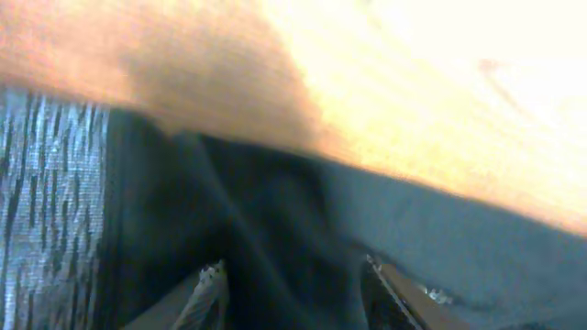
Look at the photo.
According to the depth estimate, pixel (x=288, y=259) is 125 mm from the camera.
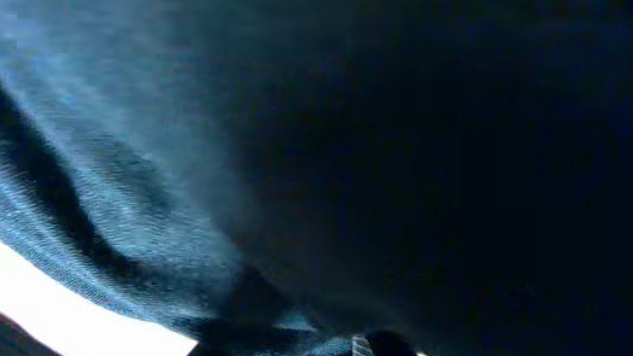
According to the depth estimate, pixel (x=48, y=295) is 175 mm from the camera.
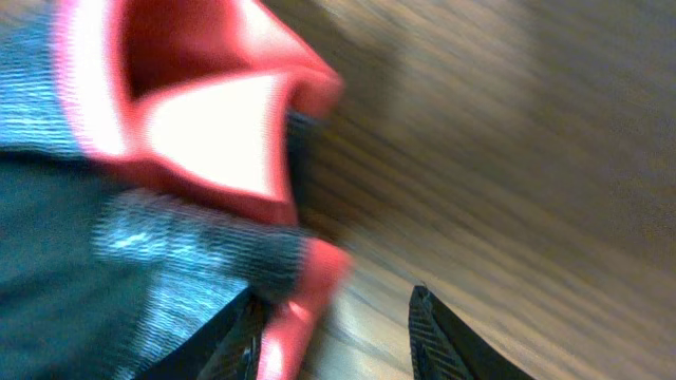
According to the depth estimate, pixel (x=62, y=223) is 119 mm from the camera.
